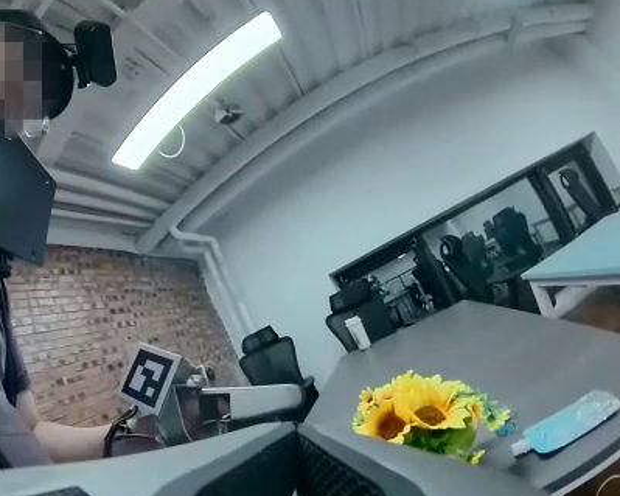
the spot at (280, 381) camera range (feet)	5.5
the spot at (246, 154) z-depth (feet)	6.1
range delta the spot at (297, 213) minus the spot at (383, 307) (feet)	2.0
the spot at (269, 263) depth (from camera) (feet)	8.0
